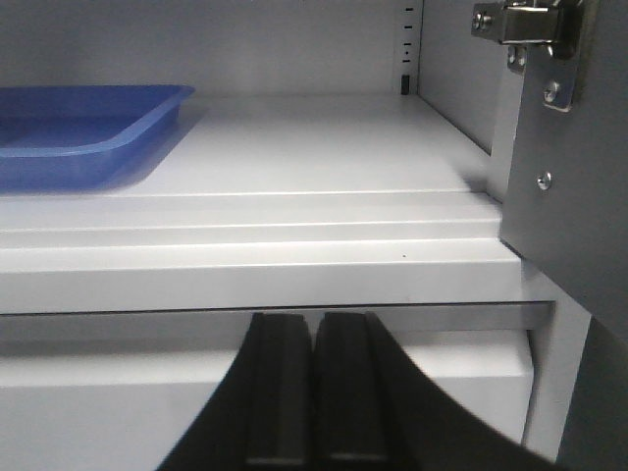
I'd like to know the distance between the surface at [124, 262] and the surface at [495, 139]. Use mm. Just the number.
213
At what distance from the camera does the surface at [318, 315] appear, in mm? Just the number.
241
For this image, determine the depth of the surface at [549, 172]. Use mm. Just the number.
202
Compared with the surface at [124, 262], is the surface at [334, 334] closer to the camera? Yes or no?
Yes.
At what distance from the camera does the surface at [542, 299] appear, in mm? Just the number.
237
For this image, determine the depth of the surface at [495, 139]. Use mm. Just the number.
283
